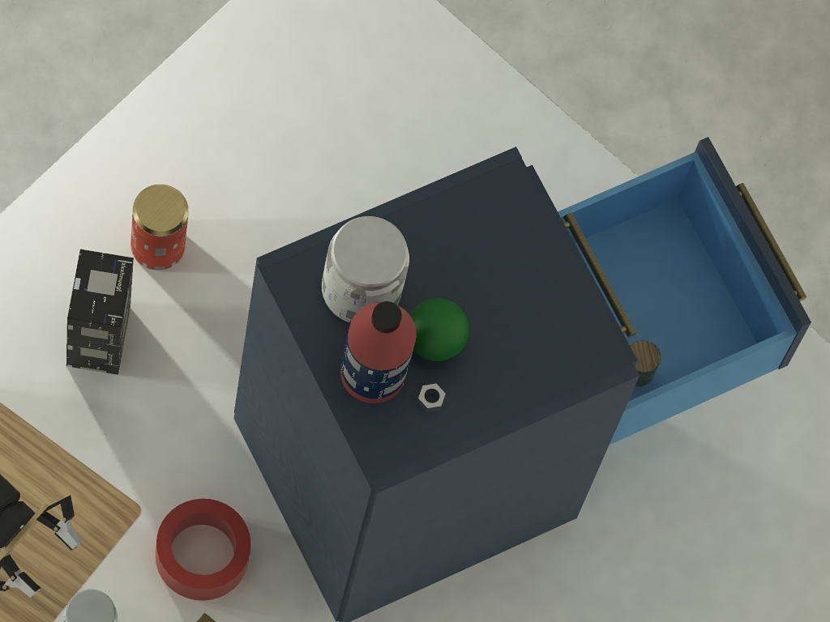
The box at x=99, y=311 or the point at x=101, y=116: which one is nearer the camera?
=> the box at x=99, y=311
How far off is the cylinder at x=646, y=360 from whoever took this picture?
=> around 4.4 m
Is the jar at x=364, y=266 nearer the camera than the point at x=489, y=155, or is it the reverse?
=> the jar at x=364, y=266
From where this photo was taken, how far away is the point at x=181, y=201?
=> around 4.5 m
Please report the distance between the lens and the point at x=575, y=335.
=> around 4.1 m
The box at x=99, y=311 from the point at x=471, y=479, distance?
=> around 0.5 m
